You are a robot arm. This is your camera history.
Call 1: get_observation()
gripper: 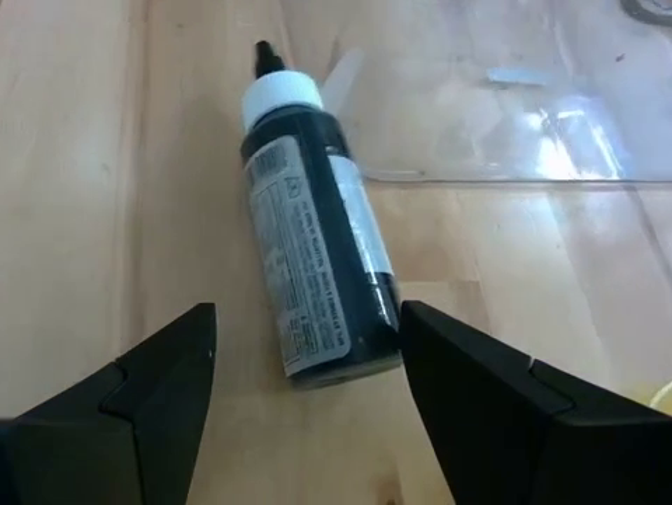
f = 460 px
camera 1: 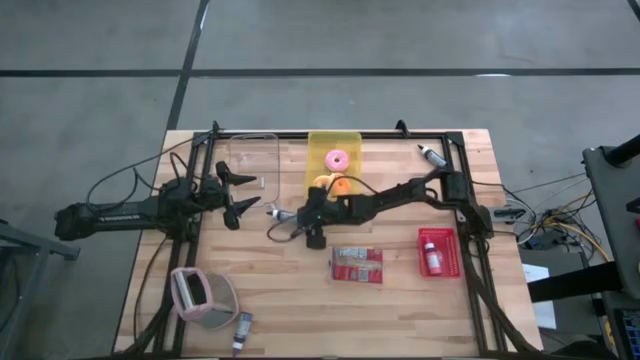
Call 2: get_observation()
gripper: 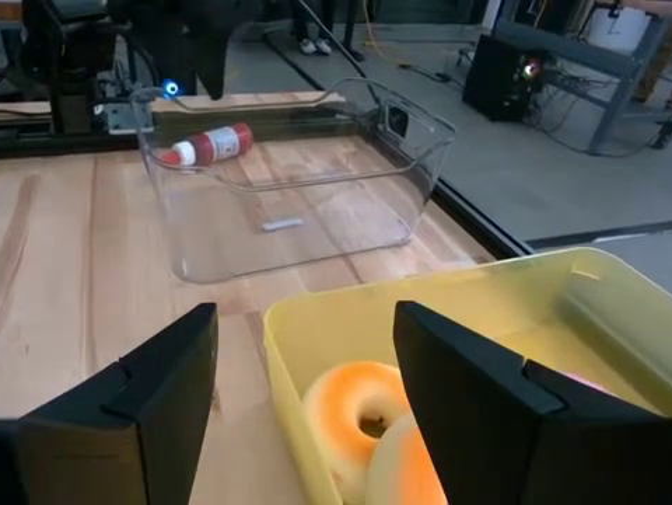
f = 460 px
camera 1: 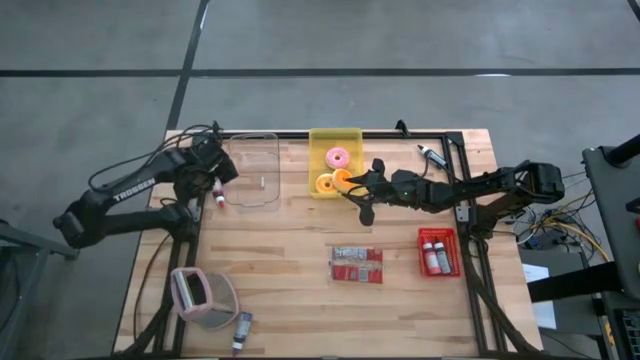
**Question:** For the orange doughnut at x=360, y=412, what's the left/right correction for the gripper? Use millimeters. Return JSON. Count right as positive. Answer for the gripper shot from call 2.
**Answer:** {"right_mm": 36}

